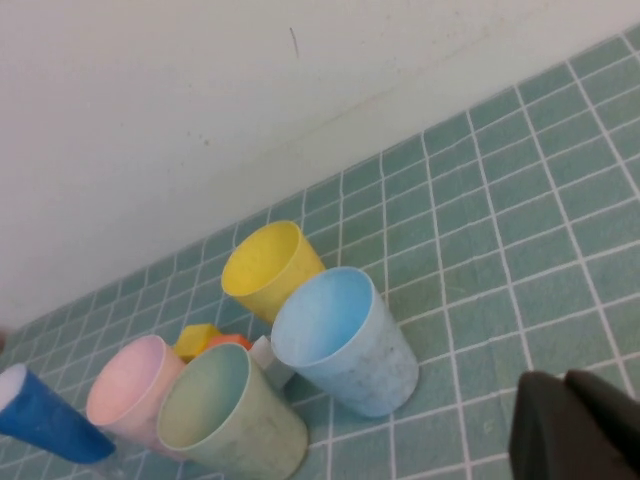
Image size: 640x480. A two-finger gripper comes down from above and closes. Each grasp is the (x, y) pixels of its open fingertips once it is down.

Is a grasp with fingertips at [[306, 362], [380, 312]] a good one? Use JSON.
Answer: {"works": false, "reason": "too_narrow"}

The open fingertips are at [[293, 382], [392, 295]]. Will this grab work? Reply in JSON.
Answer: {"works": true}

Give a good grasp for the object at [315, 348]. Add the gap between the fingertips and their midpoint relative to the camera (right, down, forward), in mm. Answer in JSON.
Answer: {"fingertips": [[295, 385], [392, 294]], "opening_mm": 90, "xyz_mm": [22, 63, 412]}

